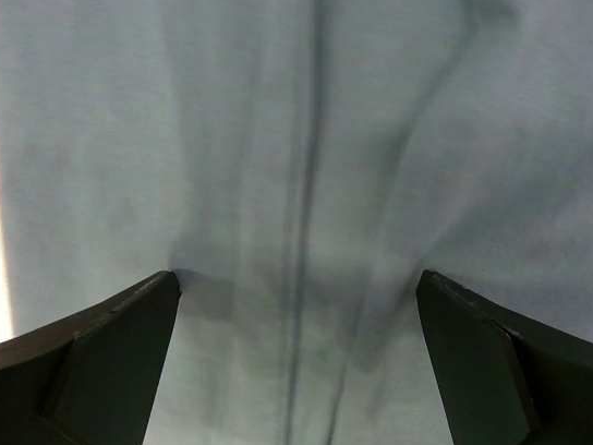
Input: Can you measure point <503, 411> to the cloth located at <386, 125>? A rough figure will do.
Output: 8 cm
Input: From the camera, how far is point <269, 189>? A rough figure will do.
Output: 14 cm
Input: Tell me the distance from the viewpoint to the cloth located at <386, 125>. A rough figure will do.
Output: 13 cm
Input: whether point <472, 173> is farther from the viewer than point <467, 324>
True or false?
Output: True
